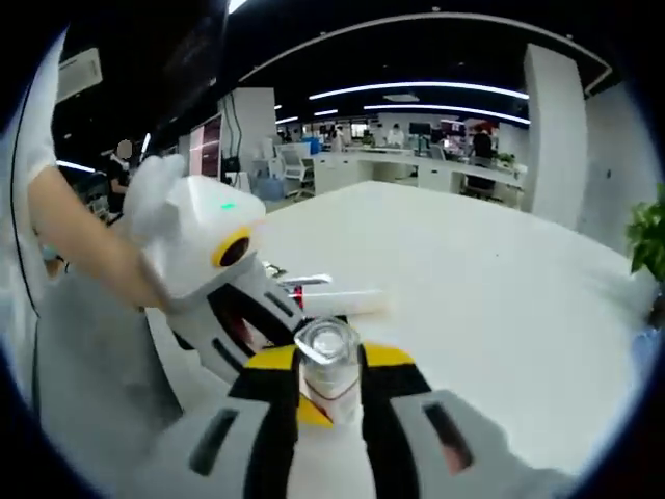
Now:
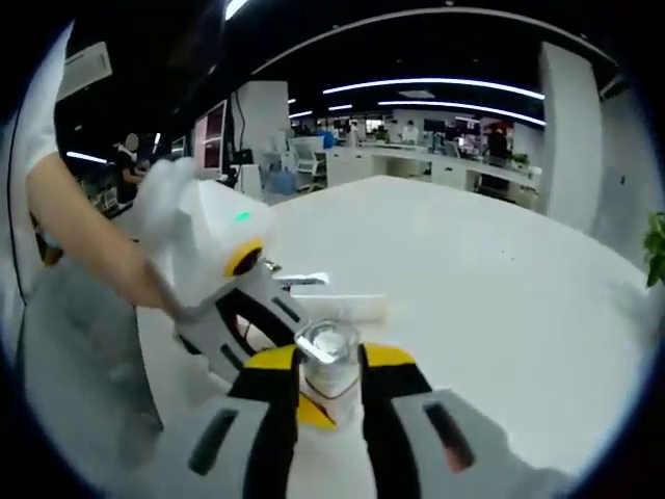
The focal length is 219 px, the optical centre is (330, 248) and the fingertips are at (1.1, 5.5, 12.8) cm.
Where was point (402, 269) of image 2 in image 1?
[396, 268]
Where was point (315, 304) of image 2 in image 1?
[313, 301]
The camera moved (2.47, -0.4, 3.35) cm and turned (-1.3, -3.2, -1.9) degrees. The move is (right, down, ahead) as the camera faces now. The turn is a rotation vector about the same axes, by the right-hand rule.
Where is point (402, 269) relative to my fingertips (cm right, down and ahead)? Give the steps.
In image 1: (396, 268)
Lens distortion: small
With the camera's turn undone = (396, 268) rotated by (1.3, 3.2, 1.9) degrees = (409, 266)
Parallax in x = 409 - 402 = 7 px, too small to triangulate
Estimated depth: about 35.7 cm
Right of the camera: about 12.3 cm
Down from the camera: about 3.6 cm
From the fingertips = (right, down, depth) - fingertips = (12.3, 3.6, 35.7) - (1.1, 5.5, 12.8) = (11.2, -1.9, 22.9) cm
Between the fingers? no
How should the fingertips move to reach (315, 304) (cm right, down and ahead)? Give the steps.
In image 1: (313, 301)
Lens distortion: small
With the camera's turn undone = (313, 301) rotated by (1.3, 3.2, 1.9) degrees = (324, 295)
Parallax in x = 324 - 315 = 9 px, too small to triangulate
Estimated depth: about 25.1 cm
Right of the camera = (x - centre x) * depth / focal length = (315 - 330) * 25.1 / 219 = -1.7 cm
Down from the camera = (y - centre y) * depth / focal length = (304 - 248) * 25.1 / 219 = 6.4 cm
From the fingertips = (right, down, depth) - fingertips = (-1.7, 6.4, 25.1) - (1.1, 5.5, 12.8) = (-2.8, 0.9, 12.3) cm
Between the fingers? no
